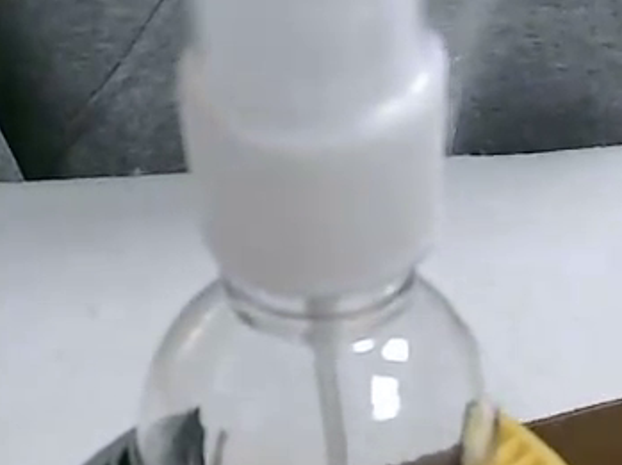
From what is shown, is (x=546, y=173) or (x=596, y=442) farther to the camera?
(x=546, y=173)

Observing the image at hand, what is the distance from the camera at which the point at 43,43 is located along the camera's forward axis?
0.294 m

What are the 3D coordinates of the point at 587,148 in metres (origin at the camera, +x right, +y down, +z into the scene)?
(0.140, -0.042, 0.417)

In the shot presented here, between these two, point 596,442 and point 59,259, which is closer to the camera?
point 596,442

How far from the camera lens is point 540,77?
33.9 cm

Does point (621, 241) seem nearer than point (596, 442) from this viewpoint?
No

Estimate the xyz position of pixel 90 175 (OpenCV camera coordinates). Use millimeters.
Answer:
(-90, -23, 331)

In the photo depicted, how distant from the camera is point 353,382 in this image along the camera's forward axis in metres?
0.088

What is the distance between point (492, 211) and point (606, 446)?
18.3 centimetres

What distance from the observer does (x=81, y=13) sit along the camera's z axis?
28.8cm

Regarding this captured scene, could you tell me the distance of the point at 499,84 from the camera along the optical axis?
13.29 inches

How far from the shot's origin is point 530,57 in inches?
12.89

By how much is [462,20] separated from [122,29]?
0.123 meters

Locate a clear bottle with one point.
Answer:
(312, 391)

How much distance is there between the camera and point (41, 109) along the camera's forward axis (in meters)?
0.309

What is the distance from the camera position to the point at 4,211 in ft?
1.103

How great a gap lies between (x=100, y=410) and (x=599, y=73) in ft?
0.787
